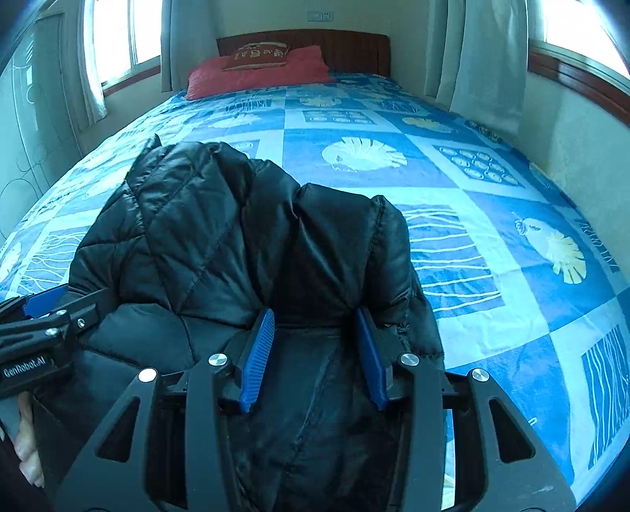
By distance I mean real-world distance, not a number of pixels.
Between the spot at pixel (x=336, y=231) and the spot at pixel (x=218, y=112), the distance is 75.7 centimetres.
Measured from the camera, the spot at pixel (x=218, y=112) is 63.6 centimetres away.
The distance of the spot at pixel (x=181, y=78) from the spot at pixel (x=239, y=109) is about 115.9 centimetres.
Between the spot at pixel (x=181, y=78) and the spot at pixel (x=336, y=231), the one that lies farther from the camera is the spot at pixel (x=181, y=78).
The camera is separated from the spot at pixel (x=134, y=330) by 9.2 centimetres.
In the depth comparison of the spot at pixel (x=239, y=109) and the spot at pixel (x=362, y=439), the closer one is the spot at pixel (x=362, y=439).
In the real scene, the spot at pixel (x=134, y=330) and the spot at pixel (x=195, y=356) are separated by 3.7 centimetres, point to point.
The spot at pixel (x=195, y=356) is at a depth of 9.6 centimetres.
